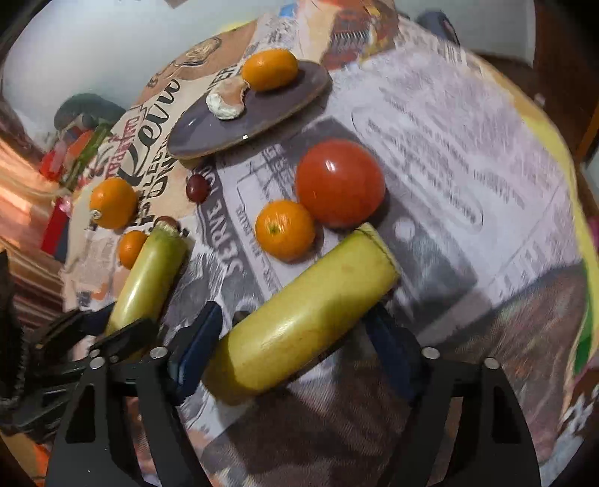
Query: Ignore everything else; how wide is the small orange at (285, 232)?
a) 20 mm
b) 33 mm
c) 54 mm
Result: b) 33 mm
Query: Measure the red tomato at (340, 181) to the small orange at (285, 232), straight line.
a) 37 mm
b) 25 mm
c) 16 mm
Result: a) 37 mm
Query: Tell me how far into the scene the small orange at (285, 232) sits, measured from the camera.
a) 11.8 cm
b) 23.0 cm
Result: a) 11.8 cm
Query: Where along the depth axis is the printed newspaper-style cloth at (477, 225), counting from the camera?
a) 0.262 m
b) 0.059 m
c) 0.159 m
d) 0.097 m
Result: d) 0.097 m
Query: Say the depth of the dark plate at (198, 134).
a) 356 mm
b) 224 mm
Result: b) 224 mm
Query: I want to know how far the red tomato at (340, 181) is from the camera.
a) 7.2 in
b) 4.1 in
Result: b) 4.1 in
